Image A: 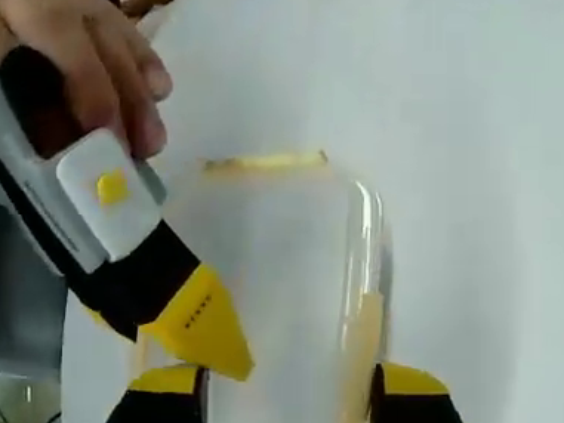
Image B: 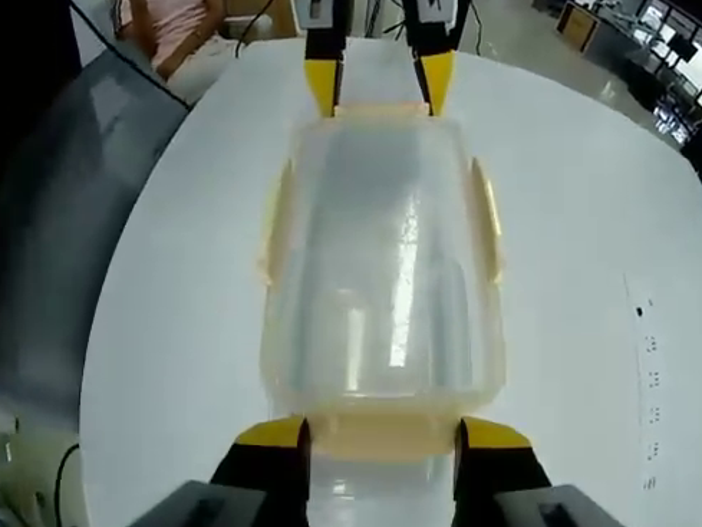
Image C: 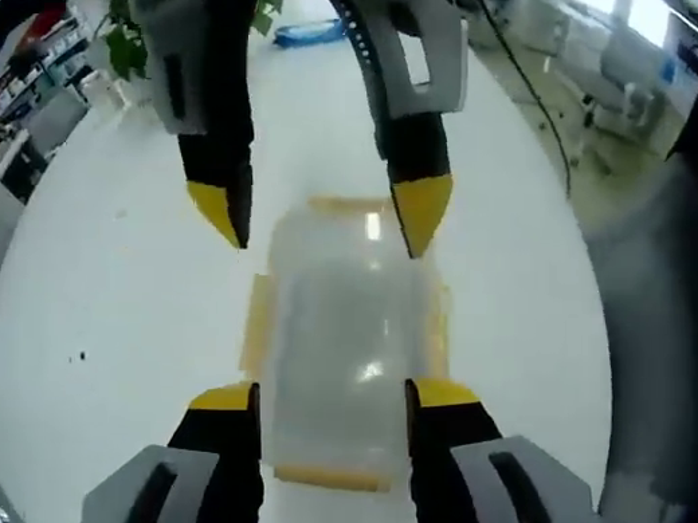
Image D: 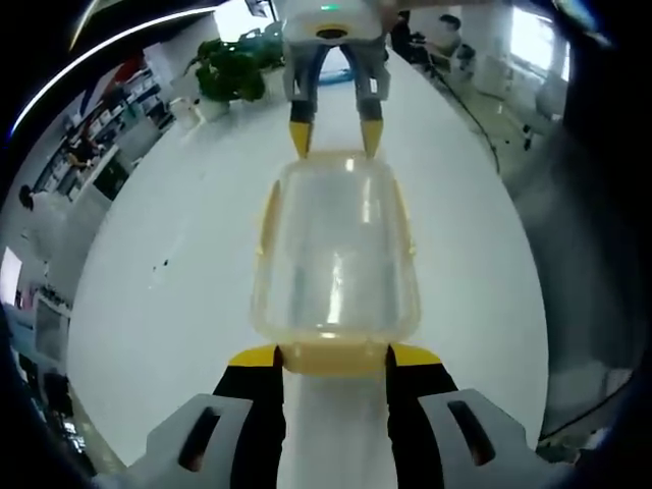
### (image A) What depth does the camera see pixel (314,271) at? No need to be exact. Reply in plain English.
It's about 0.19 m away.

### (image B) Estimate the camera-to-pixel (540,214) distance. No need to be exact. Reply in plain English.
It's 0.28 m away.

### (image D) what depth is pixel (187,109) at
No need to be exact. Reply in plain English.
I'd say 0.55 m.

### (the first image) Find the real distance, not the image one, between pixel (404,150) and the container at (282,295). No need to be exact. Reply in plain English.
I get 0.13 m.

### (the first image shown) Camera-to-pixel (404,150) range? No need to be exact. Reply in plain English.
Somewhere near 0.20 m.

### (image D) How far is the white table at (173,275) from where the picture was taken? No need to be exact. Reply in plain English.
The white table at (173,275) sits about 0.28 m away.

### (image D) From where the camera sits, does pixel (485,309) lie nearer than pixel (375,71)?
no

